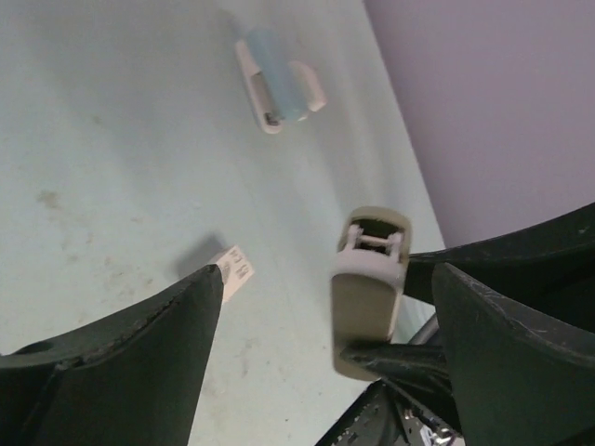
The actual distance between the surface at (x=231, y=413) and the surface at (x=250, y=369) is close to 4 centimetres.
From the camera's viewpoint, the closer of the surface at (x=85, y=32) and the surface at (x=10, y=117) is the surface at (x=10, y=117).
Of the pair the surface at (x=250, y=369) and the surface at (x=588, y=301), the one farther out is the surface at (x=250, y=369).
